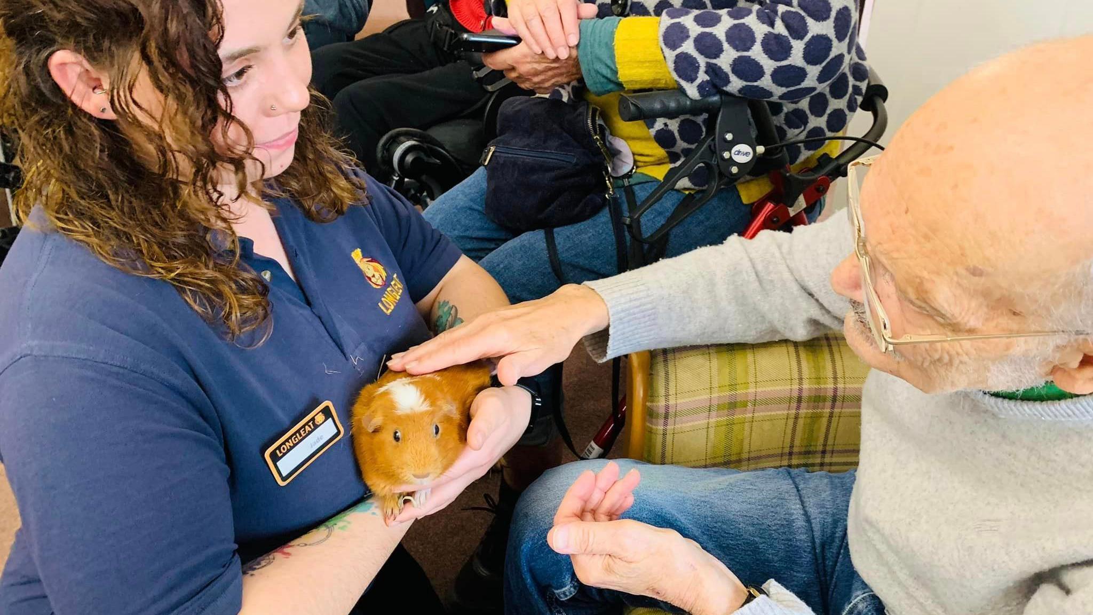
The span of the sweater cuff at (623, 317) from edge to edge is 8.9 centimetres.
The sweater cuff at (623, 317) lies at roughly 90.6 centimetres from the camera.
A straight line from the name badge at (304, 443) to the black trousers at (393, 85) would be 100.9 centimetres long.
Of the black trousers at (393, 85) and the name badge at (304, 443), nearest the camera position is the name badge.
